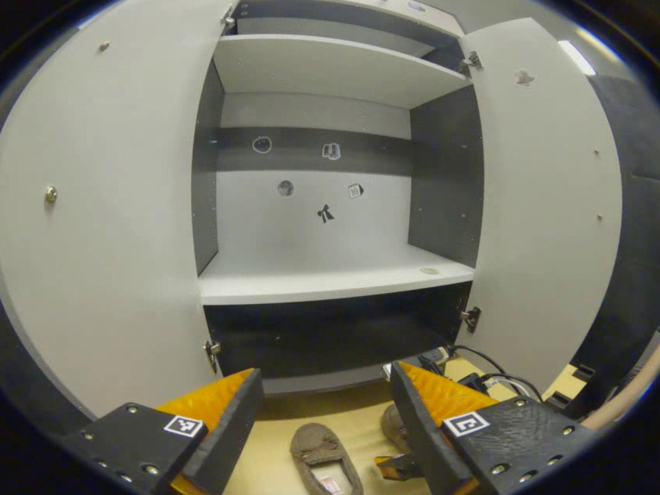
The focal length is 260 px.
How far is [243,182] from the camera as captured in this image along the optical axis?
1.539 ft

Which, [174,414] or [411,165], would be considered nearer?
[174,414]

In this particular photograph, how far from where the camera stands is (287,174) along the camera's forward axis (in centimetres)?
49.4

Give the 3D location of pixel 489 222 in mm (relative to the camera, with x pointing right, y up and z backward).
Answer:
(272, 46, -361)

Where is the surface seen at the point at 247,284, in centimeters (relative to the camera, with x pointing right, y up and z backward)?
(-11.4, -5.9, -32.9)

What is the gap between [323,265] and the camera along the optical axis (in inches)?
16.78

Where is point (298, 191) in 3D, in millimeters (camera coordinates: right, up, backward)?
(-65, 133, -510)

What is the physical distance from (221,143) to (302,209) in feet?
0.777

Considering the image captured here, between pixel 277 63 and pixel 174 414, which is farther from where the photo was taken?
pixel 277 63

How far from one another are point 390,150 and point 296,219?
0.976 feet

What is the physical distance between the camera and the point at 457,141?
1.356ft

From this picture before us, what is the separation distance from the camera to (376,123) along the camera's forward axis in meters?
0.526

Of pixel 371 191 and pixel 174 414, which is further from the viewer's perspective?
pixel 371 191

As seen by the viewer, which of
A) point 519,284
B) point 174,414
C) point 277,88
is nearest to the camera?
point 174,414

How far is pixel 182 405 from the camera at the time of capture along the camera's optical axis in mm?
78

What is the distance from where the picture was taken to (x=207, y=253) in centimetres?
39.0

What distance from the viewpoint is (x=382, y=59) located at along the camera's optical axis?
0.320 m

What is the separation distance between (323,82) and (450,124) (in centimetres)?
28.3

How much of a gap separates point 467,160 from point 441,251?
21.6 cm

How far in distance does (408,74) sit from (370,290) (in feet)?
1.515

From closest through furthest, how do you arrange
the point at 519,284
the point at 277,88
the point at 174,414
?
the point at 174,414 → the point at 519,284 → the point at 277,88

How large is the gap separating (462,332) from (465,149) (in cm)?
39.7

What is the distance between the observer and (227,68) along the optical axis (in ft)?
1.068
